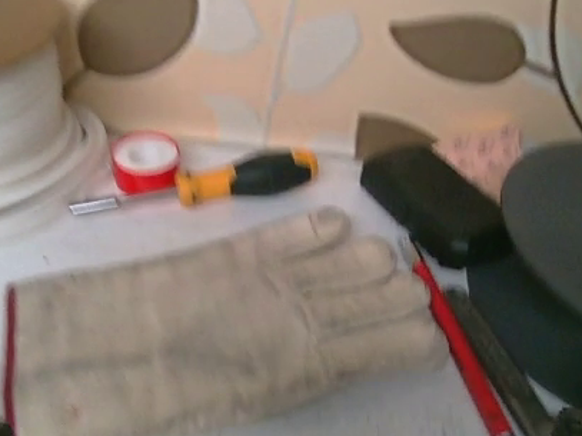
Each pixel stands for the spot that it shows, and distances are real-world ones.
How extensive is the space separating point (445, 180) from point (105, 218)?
0.819 feet

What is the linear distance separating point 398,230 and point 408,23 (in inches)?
6.21

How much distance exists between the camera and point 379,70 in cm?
45.7

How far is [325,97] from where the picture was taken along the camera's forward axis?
1.550 feet

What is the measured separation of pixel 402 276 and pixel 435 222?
0.049 metres

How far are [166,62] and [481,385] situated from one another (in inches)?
13.26

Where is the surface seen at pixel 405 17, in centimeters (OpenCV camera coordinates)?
(8.6, -15.0, 43.1)

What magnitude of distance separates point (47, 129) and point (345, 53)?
0.759ft

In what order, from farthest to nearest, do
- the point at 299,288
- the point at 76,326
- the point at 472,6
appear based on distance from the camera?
1. the point at 472,6
2. the point at 299,288
3. the point at 76,326

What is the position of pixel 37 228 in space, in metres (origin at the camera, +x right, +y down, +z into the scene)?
(-0.175, 0.007, 0.375)

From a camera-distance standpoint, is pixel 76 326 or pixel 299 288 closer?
pixel 76 326

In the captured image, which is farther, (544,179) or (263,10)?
(263,10)

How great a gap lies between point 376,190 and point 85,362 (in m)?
0.246

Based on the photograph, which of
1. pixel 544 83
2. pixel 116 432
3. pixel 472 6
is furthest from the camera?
pixel 544 83

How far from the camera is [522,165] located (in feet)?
1.231

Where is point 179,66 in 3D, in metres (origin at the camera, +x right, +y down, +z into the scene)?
(-0.091, -0.123, 0.458)

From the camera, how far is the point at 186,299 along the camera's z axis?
32.9 cm

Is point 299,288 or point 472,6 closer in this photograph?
point 299,288

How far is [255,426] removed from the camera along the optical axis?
0.949ft

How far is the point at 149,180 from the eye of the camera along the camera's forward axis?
40.3cm

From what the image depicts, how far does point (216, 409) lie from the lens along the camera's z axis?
10.81 inches

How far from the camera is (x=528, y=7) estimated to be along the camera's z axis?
423mm

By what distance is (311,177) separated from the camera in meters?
0.431
